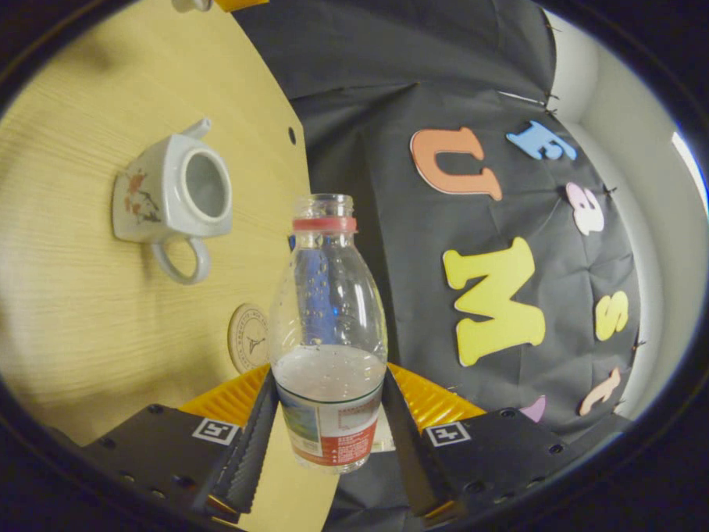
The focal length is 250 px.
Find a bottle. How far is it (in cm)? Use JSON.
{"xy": [327, 337], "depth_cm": 10.4}
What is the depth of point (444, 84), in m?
0.905
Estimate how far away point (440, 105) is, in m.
0.884
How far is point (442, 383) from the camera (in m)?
0.555
